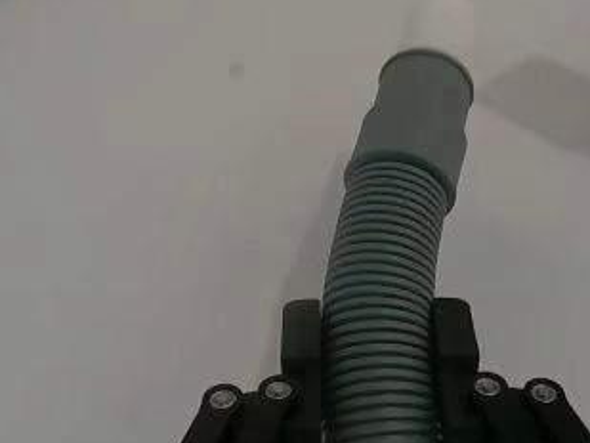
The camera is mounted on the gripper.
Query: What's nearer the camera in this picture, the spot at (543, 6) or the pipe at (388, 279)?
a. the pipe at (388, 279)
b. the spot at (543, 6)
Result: a.
